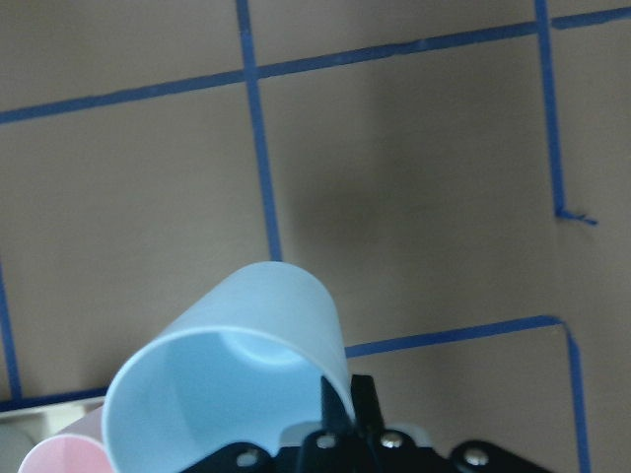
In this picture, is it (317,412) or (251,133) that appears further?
(251,133)

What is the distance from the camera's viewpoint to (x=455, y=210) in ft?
1.248

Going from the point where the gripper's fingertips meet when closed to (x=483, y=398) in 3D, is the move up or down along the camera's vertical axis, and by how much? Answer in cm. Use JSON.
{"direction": "down", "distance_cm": 8.0}

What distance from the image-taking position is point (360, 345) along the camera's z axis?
388mm

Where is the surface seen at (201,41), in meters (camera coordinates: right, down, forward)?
(-0.095, -0.160, 0.372)

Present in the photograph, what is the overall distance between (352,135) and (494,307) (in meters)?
0.188

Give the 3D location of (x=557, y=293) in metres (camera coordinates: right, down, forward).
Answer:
(0.202, 0.046, 0.385)

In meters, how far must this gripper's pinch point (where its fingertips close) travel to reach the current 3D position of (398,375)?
0.244

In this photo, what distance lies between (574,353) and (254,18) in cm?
38.6

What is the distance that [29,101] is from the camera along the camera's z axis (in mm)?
375

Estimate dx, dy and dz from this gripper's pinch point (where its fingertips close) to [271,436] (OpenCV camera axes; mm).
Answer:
(-30, 17, 12)

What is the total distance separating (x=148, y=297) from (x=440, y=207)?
0.840 feet

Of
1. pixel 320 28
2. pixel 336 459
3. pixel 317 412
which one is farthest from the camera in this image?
pixel 320 28

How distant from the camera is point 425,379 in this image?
15.34 inches

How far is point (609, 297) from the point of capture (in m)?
0.385

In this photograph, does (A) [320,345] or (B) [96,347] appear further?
(B) [96,347]

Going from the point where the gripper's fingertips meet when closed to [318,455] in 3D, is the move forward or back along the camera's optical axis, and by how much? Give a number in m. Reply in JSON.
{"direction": "back", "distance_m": 0.053}

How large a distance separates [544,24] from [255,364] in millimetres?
355

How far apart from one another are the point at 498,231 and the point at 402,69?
0.509 ft

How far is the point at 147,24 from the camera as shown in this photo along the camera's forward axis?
0.371 meters

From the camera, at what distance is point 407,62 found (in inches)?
14.67

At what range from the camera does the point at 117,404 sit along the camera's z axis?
147 millimetres

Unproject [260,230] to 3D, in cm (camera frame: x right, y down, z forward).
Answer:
(-4.8, -0.7, 38.2)

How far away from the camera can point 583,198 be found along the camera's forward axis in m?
0.379

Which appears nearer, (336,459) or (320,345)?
(336,459)

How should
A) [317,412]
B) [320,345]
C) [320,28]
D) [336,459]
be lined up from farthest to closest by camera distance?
[320,28]
[317,412]
[320,345]
[336,459]

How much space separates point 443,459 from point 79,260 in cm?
35.9
